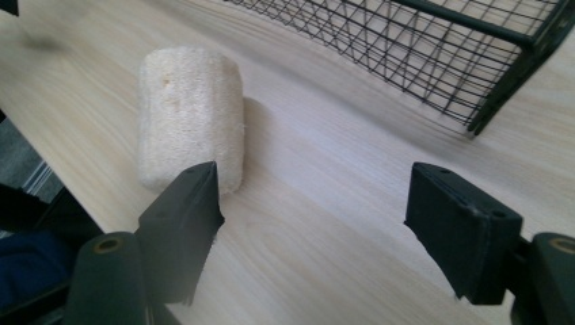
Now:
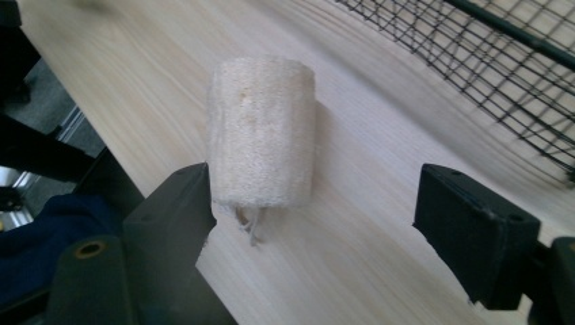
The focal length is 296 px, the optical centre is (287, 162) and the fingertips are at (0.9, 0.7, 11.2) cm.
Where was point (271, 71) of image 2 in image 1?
[192, 58]
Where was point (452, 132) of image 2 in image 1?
[368, 106]
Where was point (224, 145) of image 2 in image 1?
[150, 127]
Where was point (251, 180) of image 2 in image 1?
[175, 155]
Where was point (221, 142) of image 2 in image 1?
[148, 126]
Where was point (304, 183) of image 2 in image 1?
[229, 157]
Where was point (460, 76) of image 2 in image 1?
[370, 57]
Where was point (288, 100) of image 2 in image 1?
[208, 84]
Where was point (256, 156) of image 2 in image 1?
[179, 133]
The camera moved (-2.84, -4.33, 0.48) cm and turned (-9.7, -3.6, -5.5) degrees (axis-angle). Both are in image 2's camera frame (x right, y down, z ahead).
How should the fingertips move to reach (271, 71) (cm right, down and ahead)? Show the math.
Same point in image 1: (192, 58)
Lens distortion: small
Corrected for the turn = (192, 58) rotated by (9.7, 3.6, 5.5) degrees = (219, -9)
Disparity in y = -9 − 71 = -80 px
Pixels from centre = -9 − 162 = -171 px
Depth = (focal length × move down − pixels from centre × move ahead) / disparity = (296 × (-4.33) − (-171) × 0.48) / (-80) = (-1281.68 − (-82.08)) / (-80) = -1199.6 / (-80) = 15.0 cm
Right of the camera = (x − centre x) × depth / focal length = (271 − 287) × 15.0 / 296 = -0.8 cm
Down from the camera = (y − centre y) × depth / focal length = (71 − 162) × 15.0 / 296 = -4.6 cm
Offset = (right, down, depth) − fingertips = (-0.8, -4.6, 15.0) − (0.9, 0.7, 11.2) = (-1.7, -5.3, 3.8) cm
If I closed now, would that point be between the fingertips? no
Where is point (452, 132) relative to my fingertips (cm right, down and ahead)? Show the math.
Same point in image 1: (368, 106)
Lens distortion: small
Corrected for the turn = (368, 106) rotated by (9.7, 3.6, 5.5) degrees = (401, 60)
Disparity in y = 60 − 132 = -72 px
Pixels from centre = 60 − 162 = -102 px
Depth = (focal length × move down − pixels from centre × move ahead) / disparity = (296 × (-4.33) − (-102) × 0.48) / (-72) = (-1281.68 − (-48.96)) / (-72) = -1232.72 / (-72) = 17.1 cm
Right of the camera = (x − centre x) × depth / focal length = (452 − 287) × 17.1 / 296 = 9.5 cm
Down from the camera = (y − centre y) × depth / focal length = (132 − 162) × 17.1 / 296 = -1.7 cm
Offset = (right, down, depth) − fingertips = (9.5, -1.7, 17.1) − (0.9, 0.7, 11.2) = (8.6, -2.4, 5.9) cm
If I closed now, would that point be between the fingertips? no
